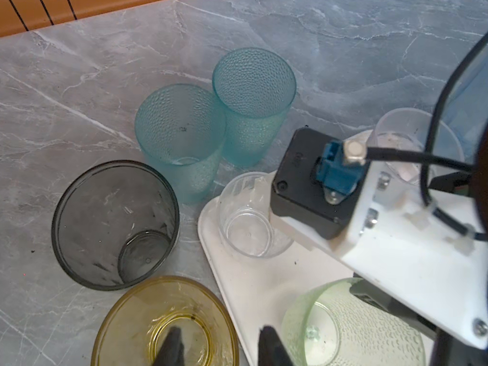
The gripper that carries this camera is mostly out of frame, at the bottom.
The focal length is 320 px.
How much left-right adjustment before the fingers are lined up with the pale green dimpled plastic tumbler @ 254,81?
3.5 cm right.

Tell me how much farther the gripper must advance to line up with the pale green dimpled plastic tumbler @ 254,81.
25.1 cm.

